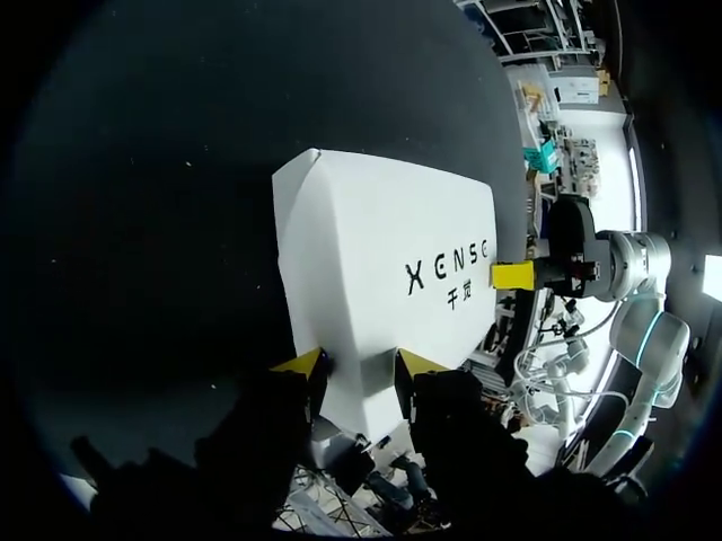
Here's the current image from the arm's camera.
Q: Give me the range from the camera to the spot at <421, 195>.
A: 11.7 cm
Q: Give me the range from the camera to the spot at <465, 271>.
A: 15.4 cm
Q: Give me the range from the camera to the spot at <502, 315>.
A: 212.6 cm
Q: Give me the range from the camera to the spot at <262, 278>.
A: 11.4 cm
